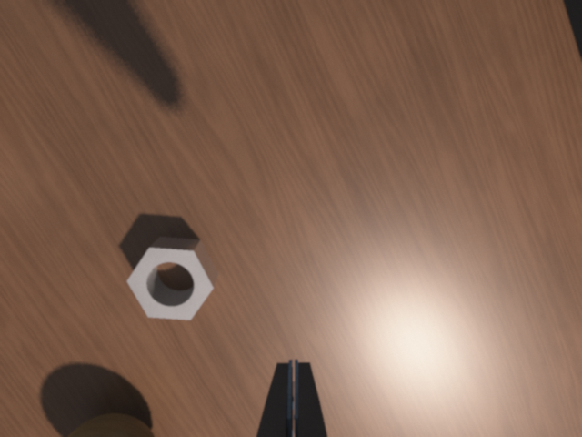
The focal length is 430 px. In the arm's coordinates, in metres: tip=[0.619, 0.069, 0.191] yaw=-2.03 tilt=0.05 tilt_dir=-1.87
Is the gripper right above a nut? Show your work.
Nut: pixel (164, 296)
Spot straight below the gripper: (285, 251)
Offset right in the image: about -0.067 m
Offset up in the image: about -0.020 m
Image right, in the arm's axes = (cos(yaw), sin(yaw)) = (cos(-2.03), sin(-2.03)) = (-0.443, -0.896)
Image up, in the arm's axes = (-sin(yaw), cos(yaw)) = (0.896, -0.443)
Move = offset right * image right + offset up * image up = -0.067 * (-0.443, -0.896) + (-0.020) * (0.896, -0.443) = (0.012, 0.069) m
Target = tip + move = (0.619, 0.069) + (0.012, 0.069) = (0.631, 0.138) m
Length of the move = sqrt(0.012^2 + 0.069^2) = 0.070 m
Lined up (within 0.02 m)? 0.070 >= 0.02, so no
